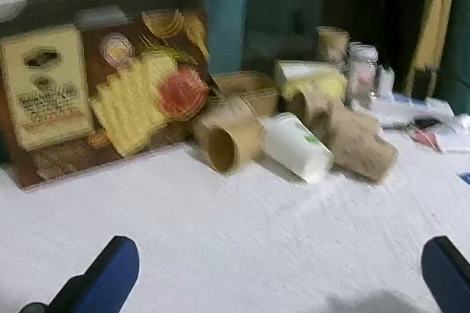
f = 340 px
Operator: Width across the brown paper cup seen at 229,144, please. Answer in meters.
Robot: 0.06 meters
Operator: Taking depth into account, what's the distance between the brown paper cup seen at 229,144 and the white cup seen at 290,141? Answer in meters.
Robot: 0.09 meters
